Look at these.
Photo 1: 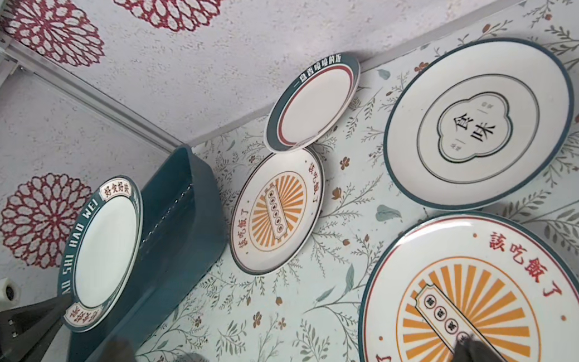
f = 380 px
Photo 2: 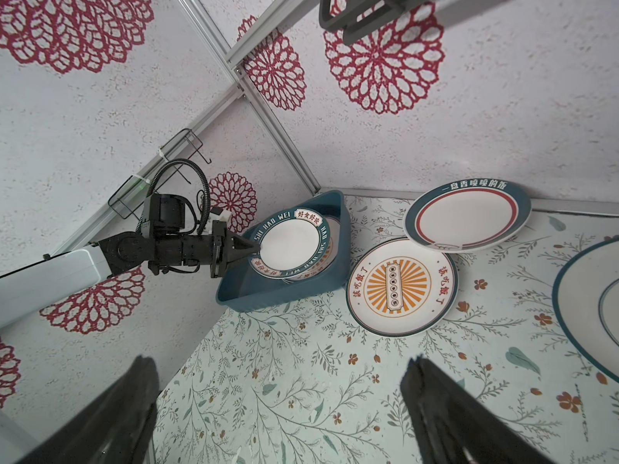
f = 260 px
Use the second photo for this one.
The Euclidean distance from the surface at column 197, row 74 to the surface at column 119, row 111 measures 205 mm.
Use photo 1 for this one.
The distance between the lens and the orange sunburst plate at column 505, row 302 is 291 mm.
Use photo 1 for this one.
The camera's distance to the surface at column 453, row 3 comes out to 460 mm.
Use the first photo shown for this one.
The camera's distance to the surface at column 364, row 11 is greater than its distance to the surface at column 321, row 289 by 77 mm.
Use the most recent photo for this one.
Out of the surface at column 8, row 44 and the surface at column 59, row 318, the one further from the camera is the surface at column 59, row 318.
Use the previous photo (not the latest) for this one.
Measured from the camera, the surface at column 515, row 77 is 352 mm away.
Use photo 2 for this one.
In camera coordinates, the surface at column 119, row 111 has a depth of 539 mm.
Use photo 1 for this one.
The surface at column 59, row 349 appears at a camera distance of 730 mm.
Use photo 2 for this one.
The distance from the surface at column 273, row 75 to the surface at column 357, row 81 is 235 mm.
